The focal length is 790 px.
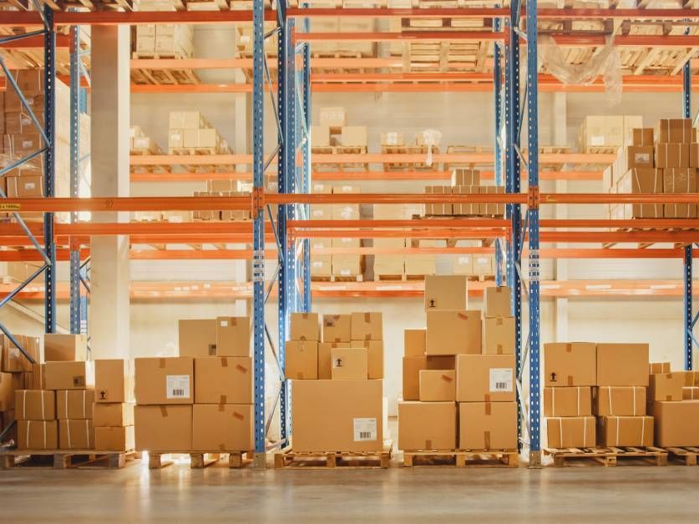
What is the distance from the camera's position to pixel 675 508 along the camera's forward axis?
19.5 feet

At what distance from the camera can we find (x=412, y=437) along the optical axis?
8054 mm

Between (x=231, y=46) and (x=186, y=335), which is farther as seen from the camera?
(x=231, y=46)

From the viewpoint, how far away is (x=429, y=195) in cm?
846

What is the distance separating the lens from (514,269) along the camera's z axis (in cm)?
911

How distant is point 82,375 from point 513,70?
5833 millimetres

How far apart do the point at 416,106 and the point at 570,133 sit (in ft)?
10.1

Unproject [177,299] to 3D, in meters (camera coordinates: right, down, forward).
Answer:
(-3.30, 0.73, 15.40)

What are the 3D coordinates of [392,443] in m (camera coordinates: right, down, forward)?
(0.56, 2.32, 10.04)

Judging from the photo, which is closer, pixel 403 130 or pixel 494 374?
pixel 494 374

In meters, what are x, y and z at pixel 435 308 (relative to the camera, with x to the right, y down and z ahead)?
(0.93, 0.50, 8.48)

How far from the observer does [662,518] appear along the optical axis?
562cm

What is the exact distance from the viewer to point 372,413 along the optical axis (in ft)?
26.2

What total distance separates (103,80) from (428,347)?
16.9ft

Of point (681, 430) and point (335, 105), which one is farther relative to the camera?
point (335, 105)

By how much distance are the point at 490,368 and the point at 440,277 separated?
1130 millimetres

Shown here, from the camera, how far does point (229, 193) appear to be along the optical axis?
1155 cm

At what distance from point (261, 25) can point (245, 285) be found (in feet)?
22.1

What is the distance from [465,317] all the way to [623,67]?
22.1 ft

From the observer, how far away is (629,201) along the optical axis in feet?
26.5

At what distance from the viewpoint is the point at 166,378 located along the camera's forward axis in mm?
8081
